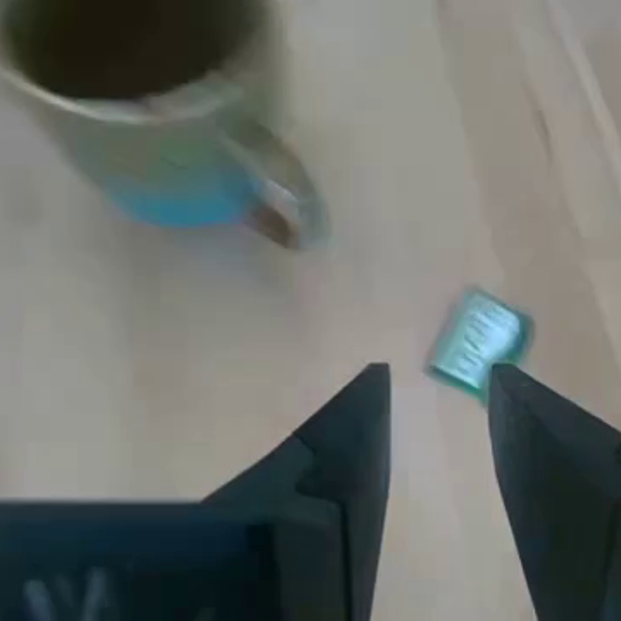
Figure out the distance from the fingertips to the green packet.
17.8 cm
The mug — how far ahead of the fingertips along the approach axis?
11.2 cm
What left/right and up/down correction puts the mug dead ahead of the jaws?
left by 8.3 cm, up by 4.0 cm
